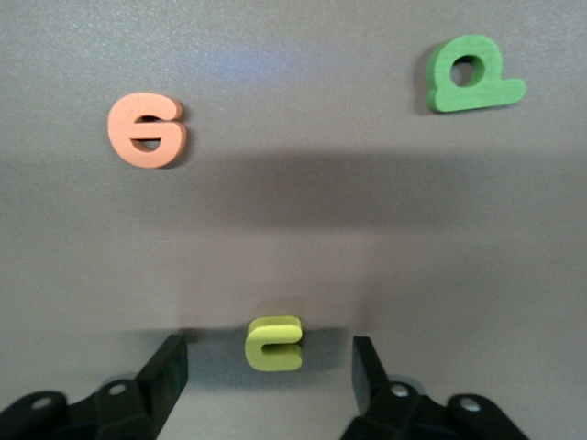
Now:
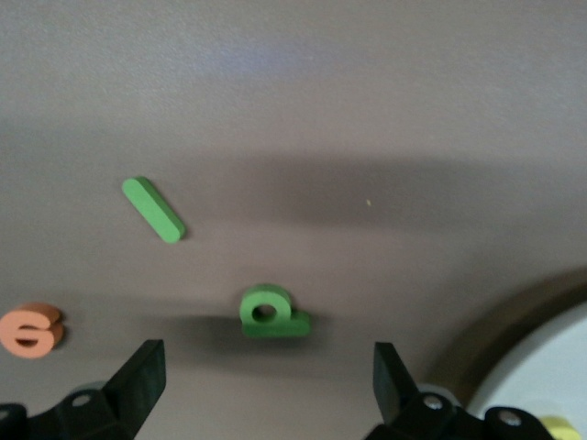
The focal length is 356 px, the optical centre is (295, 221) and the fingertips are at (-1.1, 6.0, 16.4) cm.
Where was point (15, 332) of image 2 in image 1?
[130, 127]
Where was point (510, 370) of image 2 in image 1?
out of view
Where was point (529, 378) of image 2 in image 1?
out of view
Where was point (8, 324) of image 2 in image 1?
[122, 115]
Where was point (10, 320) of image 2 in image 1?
[124, 109]
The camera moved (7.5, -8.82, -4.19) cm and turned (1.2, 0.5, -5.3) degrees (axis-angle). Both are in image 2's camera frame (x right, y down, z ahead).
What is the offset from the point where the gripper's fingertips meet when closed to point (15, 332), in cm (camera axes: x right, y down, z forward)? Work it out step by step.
Same point in image 1: (130, 127)
Lens distortion: small
With the camera's turn undone = (130, 127) rotated by (-1.2, -0.5, 5.3) degrees = (136, 120)
Shift in y = 120 - 332 = -212 px
Pixels from centre = 120 - 221 = -101 px
Depth = (focal length * move down - pixels from centre * move ahead) / shift = (356 * (-8.82) - (-101) * (-4.19)) / (-212) = (-3139.92 - 423.19) / (-212) = -3563.11 / (-212) = 16.8 cm
Right of the camera: about -13.4 cm
Down from the camera: about 5.3 cm
From the fingertips = (right, down, depth) - fingertips = (-13.4, 5.3, 16.8) - (-1.1, 6.0, 16.4) = (-12.3, -0.7, 0.4) cm
Is that point where the fingertips would close? no
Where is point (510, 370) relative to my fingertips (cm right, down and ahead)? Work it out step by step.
Same point in image 1: out of view, so can't triangulate
Depth by eye: about 15.6 cm
Right of the camera = (x - centre x) * depth / focal length = (510 - 295) * 15.6 / 356 = 9.4 cm
Down from the camera = (y - centre y) * depth / focal length = (370 - 221) * 15.6 / 356 = 6.5 cm
From the fingertips = (right, down, depth) - fingertips = (9.4, 6.5, 15.6) - (-1.1, 6.0, 16.4) = (10.5, 0.5, -0.8) cm
Is that point where the fingertips would close? no
